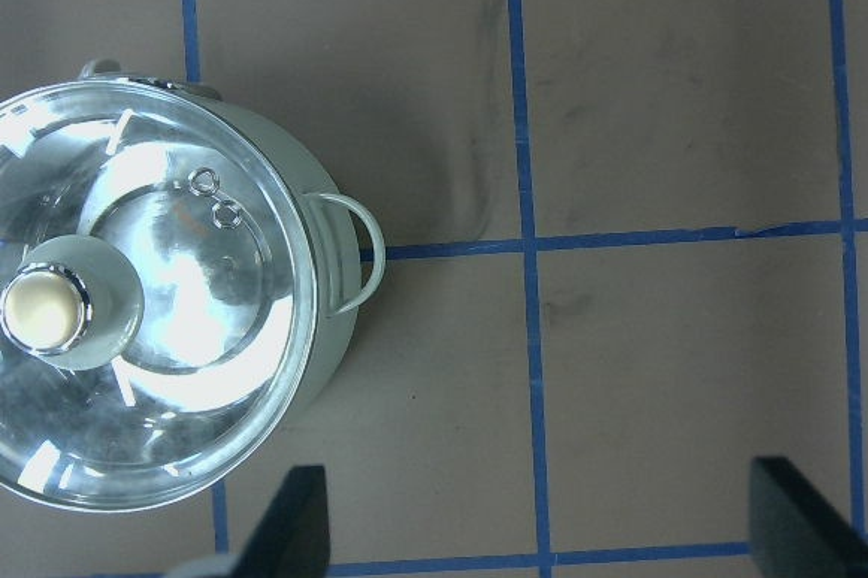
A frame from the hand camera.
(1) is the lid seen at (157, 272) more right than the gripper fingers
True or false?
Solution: false
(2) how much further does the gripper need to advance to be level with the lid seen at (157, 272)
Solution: Still 0.271m.
